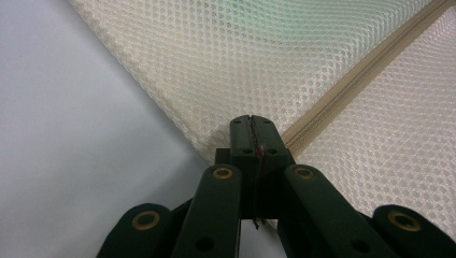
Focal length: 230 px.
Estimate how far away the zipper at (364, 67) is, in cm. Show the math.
Actual size ≈ 1.3 cm
Endpoints: (359, 61), (373, 76)
Size in pixels = √((373 - 359)² + (76 - 61)²) = 21 px
Depth = focal length · actual size / size in pixels = 230 · 1.3 / 21 = 14.2 cm
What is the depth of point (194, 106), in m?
0.12
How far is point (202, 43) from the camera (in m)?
0.14
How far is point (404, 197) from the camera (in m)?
0.10
